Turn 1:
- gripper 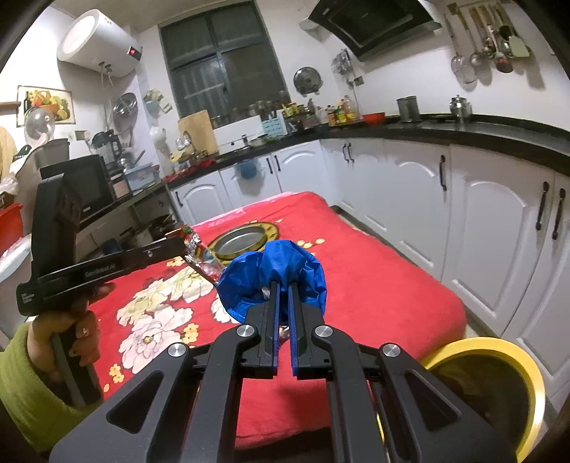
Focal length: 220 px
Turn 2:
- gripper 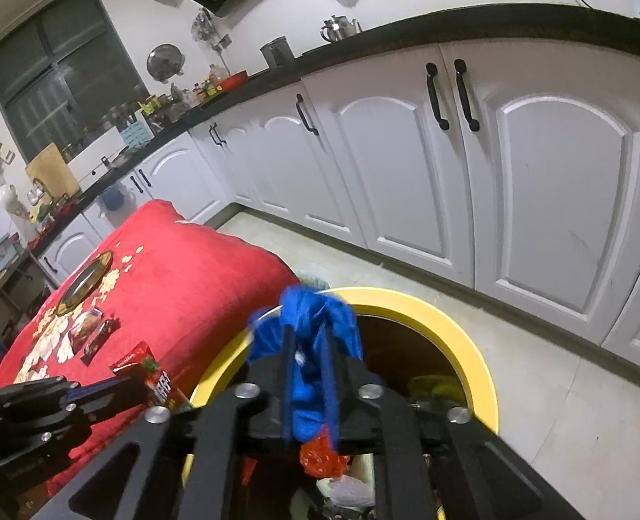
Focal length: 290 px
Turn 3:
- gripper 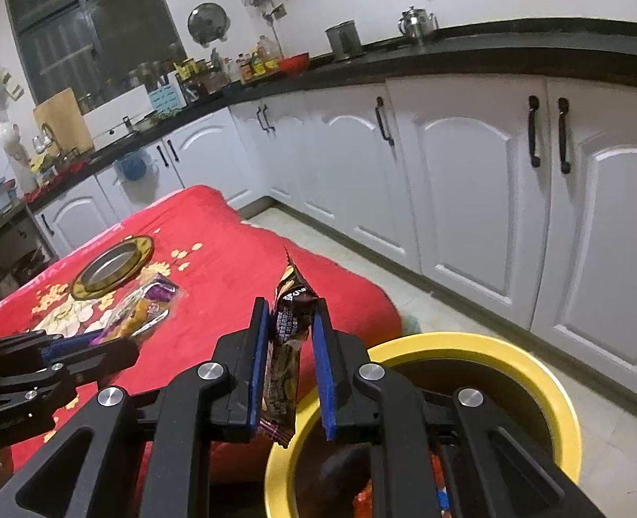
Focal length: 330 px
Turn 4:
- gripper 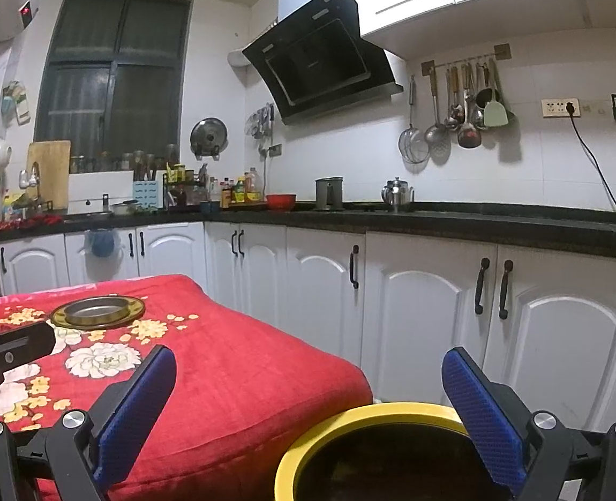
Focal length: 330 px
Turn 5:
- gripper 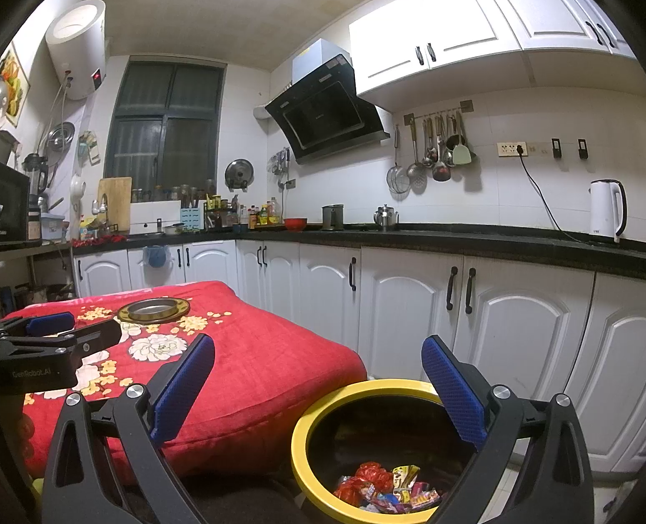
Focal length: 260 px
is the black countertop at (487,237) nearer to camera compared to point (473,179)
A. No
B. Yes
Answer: B.
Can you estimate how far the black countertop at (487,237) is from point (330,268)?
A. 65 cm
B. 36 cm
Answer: A.
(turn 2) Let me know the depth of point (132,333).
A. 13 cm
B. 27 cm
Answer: B.
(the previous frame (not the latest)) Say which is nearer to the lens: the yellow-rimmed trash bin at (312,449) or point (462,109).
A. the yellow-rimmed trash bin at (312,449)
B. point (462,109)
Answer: A.
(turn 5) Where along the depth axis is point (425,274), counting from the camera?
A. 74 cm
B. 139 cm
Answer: A.
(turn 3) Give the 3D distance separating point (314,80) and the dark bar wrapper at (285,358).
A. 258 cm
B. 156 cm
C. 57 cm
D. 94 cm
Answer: D.
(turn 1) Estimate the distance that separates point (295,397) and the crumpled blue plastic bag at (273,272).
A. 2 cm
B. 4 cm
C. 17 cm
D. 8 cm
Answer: C.
